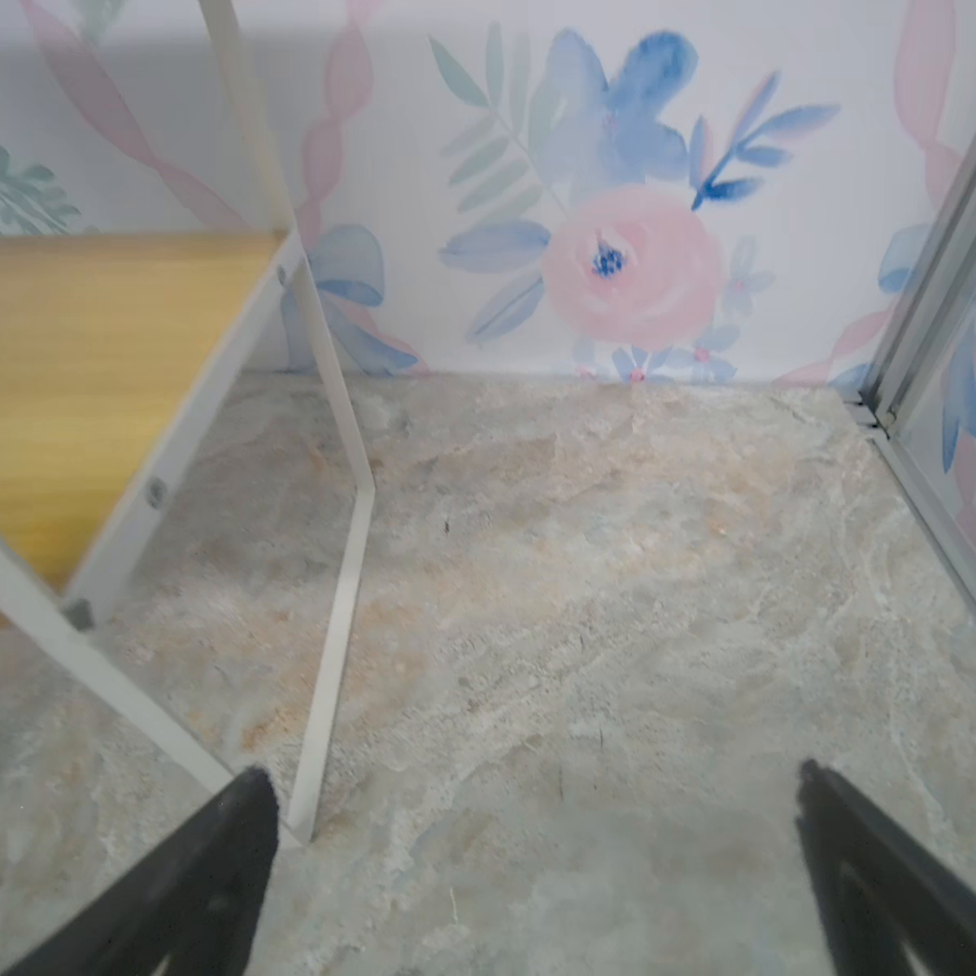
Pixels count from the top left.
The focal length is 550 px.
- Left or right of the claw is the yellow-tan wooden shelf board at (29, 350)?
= left
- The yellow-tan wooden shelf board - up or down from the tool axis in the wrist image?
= up
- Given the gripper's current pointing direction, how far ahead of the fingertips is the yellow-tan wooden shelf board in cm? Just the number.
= 12.6
